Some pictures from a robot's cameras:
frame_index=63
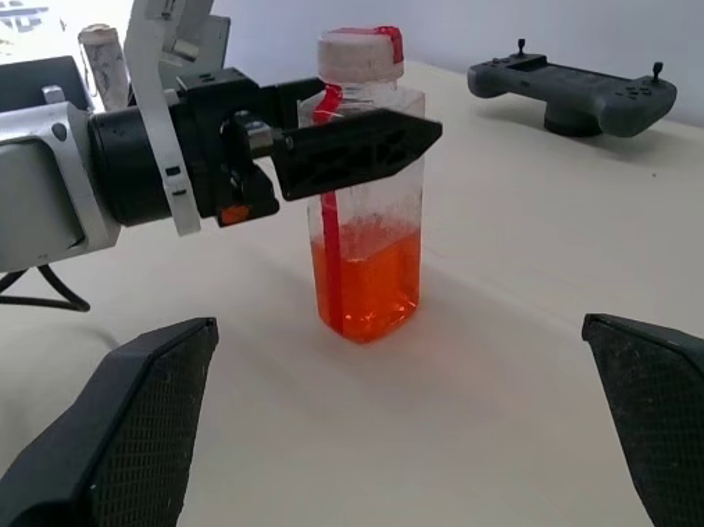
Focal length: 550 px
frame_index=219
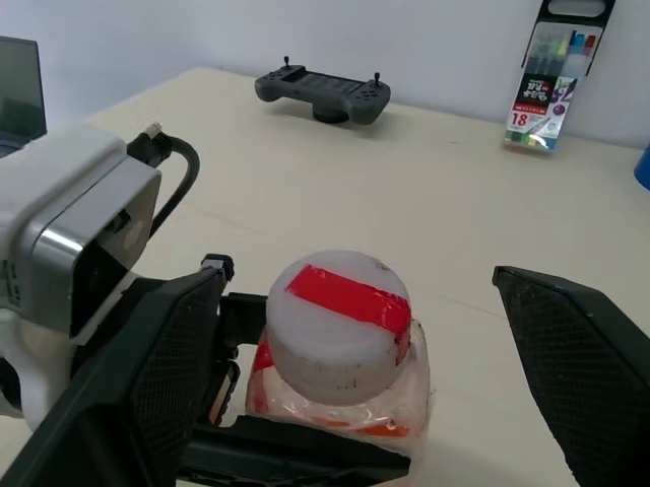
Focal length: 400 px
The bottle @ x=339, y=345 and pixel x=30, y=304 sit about 8.1 centimeters from each other.
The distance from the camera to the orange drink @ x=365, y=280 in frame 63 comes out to 29.3 centimeters.
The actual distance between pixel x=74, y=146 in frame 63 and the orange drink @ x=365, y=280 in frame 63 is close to 15.2 centimeters.
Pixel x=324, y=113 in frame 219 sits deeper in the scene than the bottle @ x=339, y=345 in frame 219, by 51.9 centimeters.
